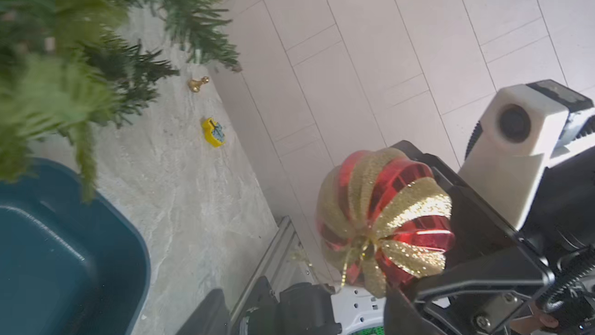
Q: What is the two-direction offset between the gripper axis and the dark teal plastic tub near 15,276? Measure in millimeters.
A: Left: 245 millimeters, down: 134 millimeters
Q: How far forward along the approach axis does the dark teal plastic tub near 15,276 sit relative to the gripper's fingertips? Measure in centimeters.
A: 11.2 centimeters
